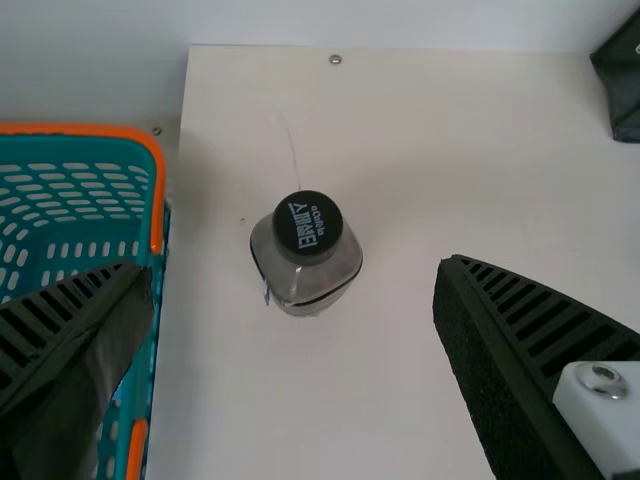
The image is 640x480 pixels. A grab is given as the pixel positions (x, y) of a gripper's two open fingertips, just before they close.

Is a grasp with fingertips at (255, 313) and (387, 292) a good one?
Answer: No

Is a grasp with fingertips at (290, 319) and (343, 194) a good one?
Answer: Yes

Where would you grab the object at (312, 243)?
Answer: [[243, 258], [367, 228]]

